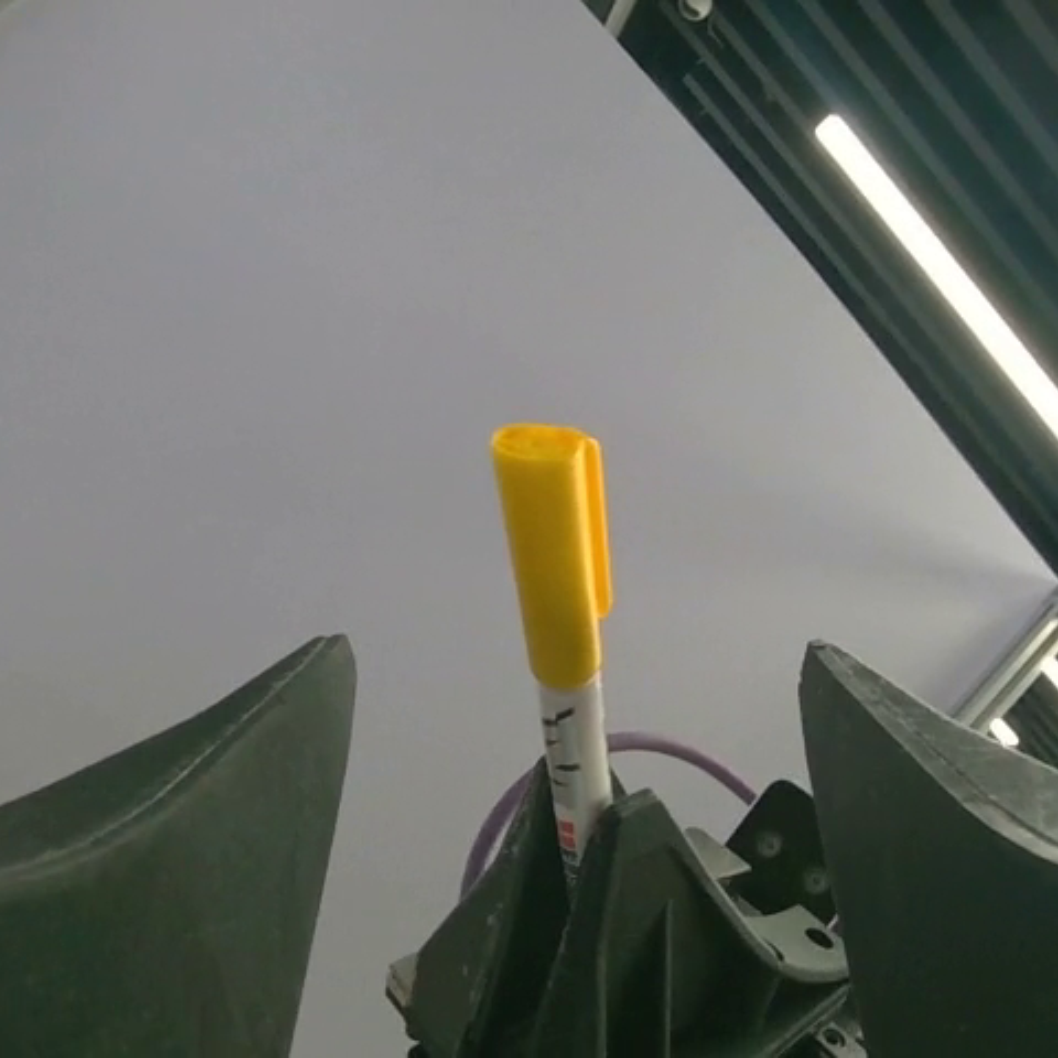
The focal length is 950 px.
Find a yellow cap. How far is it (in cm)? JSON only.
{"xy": [547, 457], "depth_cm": 12.2}
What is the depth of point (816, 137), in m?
2.859
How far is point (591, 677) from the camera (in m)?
0.145
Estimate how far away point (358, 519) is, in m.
0.807
